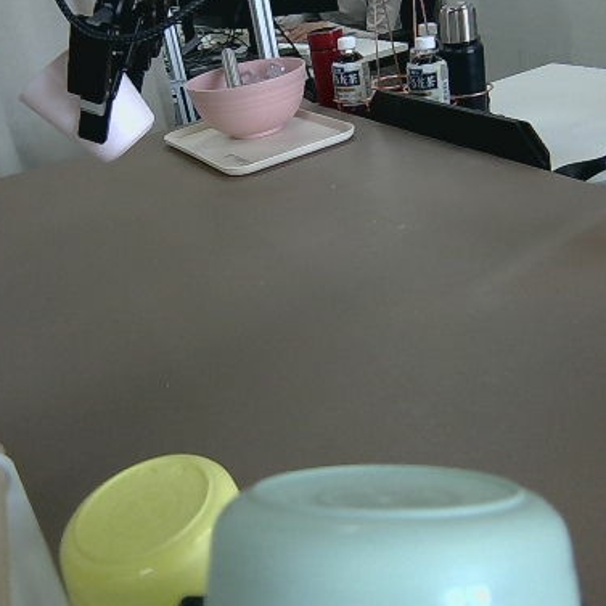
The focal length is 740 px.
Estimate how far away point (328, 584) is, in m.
0.099
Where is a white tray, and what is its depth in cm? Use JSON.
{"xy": [309, 132], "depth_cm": 116.7}
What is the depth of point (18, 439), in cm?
55.6
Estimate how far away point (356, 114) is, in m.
1.272
